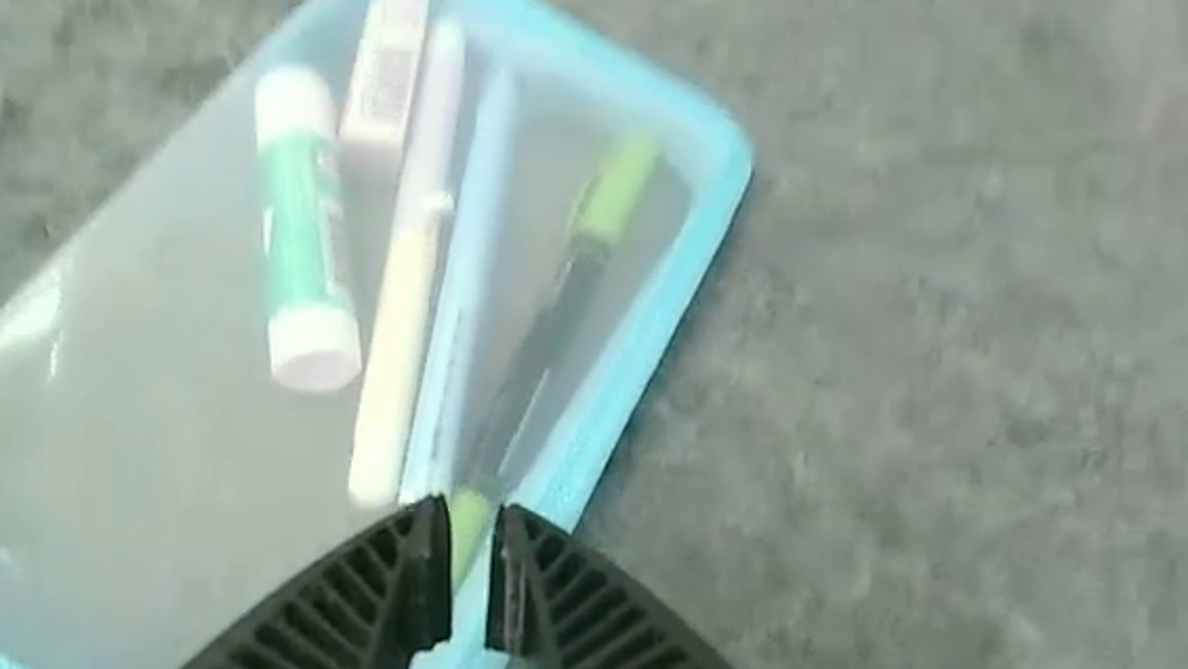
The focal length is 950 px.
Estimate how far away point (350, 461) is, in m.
0.217
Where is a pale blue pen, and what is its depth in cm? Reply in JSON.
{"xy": [434, 440], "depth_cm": 22.3}
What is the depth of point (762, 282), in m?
0.257
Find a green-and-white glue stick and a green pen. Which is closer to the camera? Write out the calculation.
Green-and-white glue stick: pixel (312, 314), depth ≈ 22.9 cm
Green pen: pixel (606, 207), depth ≈ 26.2 cm
Compare the depths: 22.9 < 26.2
Closer: green-and-white glue stick
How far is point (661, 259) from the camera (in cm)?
25.7
